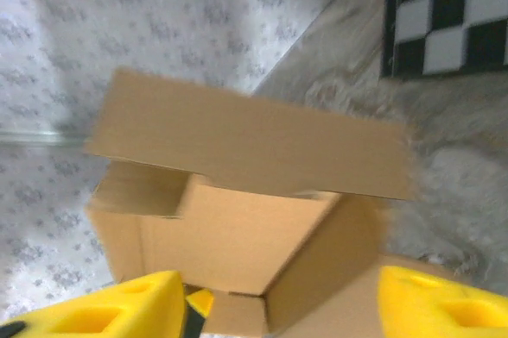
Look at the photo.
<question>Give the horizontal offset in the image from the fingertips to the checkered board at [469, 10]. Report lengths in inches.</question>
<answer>7.1 right</answer>
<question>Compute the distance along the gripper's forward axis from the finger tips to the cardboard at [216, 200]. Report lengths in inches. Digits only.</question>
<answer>6.5</answer>
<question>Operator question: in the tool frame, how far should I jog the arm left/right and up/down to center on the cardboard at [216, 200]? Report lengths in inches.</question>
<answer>2.0 left; 3.1 down</answer>
